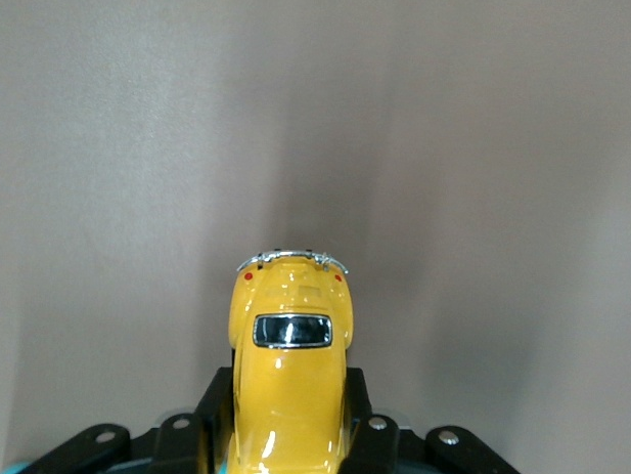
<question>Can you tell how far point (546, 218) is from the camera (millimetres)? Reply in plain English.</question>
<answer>From where the picture was taken, point (546, 218) is about 267mm away.</answer>
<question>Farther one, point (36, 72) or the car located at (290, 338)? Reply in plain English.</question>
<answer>Between point (36, 72) and the car located at (290, 338), the object deeper in the scene is point (36, 72).</answer>
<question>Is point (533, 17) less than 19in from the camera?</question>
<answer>yes</answer>
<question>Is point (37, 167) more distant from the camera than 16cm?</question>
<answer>yes</answer>
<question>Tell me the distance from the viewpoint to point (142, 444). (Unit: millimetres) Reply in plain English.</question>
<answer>Point (142, 444) has a depth from the camera of 114mm.</answer>
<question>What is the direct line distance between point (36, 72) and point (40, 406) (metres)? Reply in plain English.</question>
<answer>Point (36, 72) and point (40, 406) are 0.189m apart.</answer>
